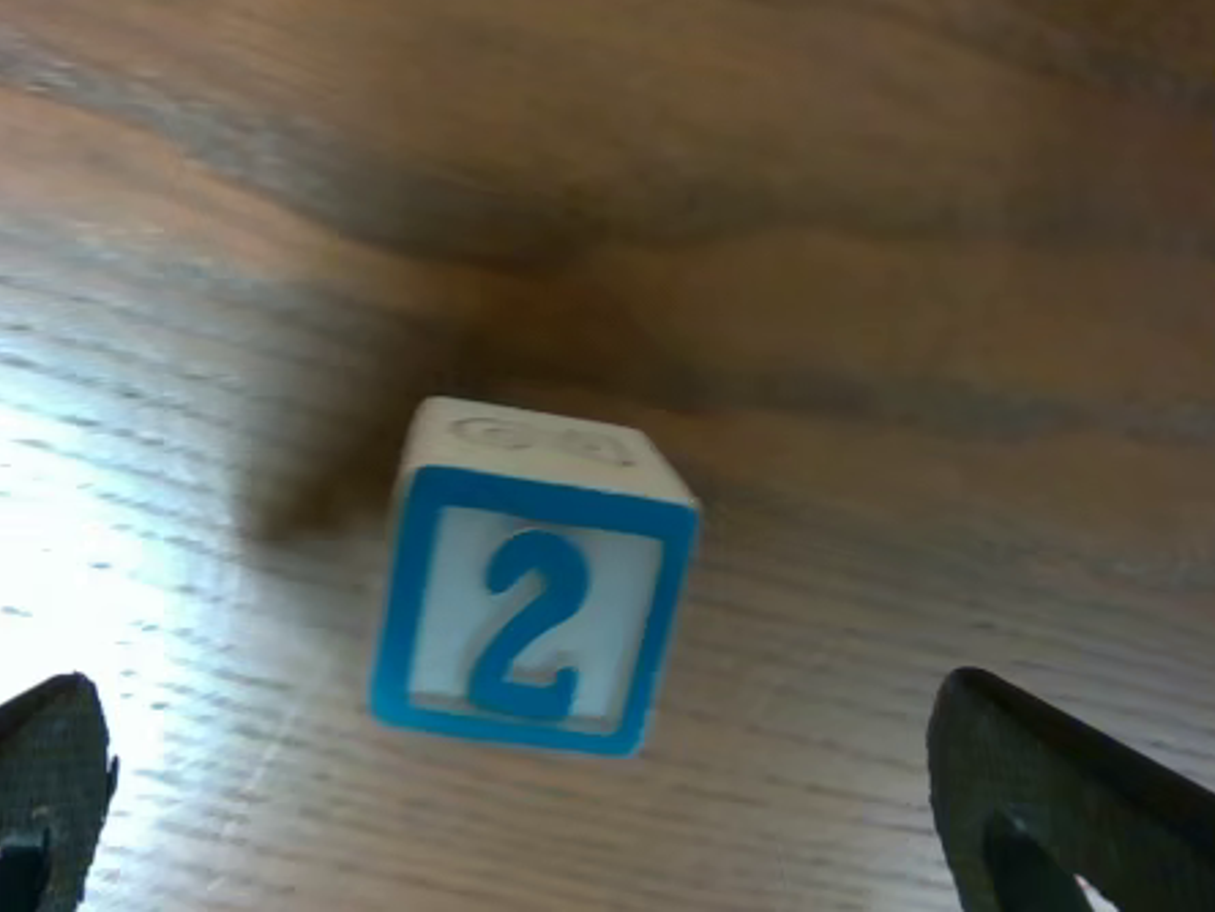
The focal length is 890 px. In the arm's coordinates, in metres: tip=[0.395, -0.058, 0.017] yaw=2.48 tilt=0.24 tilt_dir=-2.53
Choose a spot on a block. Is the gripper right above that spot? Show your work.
Block: pixel (547, 520)
Spot straight below the gripper: (503, 742)
Error right in the image ≈ 0.004 m
Error up in the image ≈ 0.026 m
Image right, in the arm's axes = (cos(yaw), sin(yaw)) = (cos(2.48), sin(2.48)) = (-0.789, 0.614)
Image up, in the arm's axes = (-sin(yaw), cos(yaw)) = (-0.614, -0.789)
Move = error right × image right + error up × image up = 0.004 × (-0.789, 0.614) + 0.026 × (-0.614, -0.789) = (-0.019, -0.018) m
Target = tip + move = (0.395, -0.058) + (-0.019, -0.018) = (0.376, -0.076) m
Length of the move = √((-0.019)² + (-0.018)²) = 0.026 m
Lined up (within 0.02 m)? 0.026 ≥ 0.02, so no
